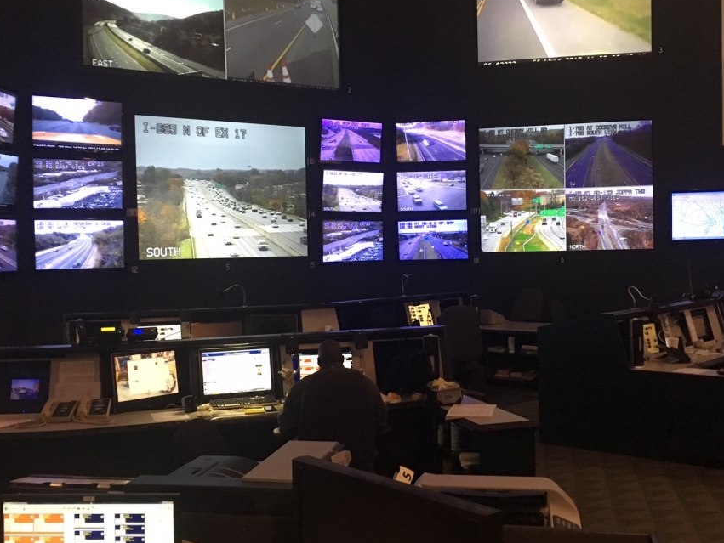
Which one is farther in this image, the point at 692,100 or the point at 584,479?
the point at 692,100

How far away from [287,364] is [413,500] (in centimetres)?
350

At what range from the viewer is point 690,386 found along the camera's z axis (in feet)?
17.6

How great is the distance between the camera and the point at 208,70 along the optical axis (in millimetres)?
7823

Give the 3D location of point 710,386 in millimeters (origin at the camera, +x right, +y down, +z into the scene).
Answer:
(2696, 887, 5266)

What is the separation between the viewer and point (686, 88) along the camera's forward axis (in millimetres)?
8704

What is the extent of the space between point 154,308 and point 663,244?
6.33 metres

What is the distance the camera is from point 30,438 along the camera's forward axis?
13.0 ft

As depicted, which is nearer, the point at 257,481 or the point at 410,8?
the point at 257,481

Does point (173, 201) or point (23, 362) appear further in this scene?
point (173, 201)

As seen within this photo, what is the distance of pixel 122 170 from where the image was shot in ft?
23.9

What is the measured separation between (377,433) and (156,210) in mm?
4205

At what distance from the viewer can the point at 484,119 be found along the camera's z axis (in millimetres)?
9184

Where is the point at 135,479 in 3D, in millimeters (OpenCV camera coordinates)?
(-653, 603, 2015)

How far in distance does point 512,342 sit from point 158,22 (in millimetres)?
5435

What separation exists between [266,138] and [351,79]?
1.48m

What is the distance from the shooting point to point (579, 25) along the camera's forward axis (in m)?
8.90

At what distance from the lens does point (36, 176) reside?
21.6ft

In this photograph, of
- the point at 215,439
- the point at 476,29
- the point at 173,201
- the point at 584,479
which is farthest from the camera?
the point at 476,29

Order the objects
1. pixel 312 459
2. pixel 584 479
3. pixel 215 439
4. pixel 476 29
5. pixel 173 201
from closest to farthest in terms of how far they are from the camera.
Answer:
pixel 312 459, pixel 215 439, pixel 584 479, pixel 173 201, pixel 476 29

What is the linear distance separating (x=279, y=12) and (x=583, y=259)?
494 centimetres

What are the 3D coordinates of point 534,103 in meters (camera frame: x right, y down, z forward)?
(2.29, -2.23, 9.07)

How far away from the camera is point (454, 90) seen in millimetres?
9231
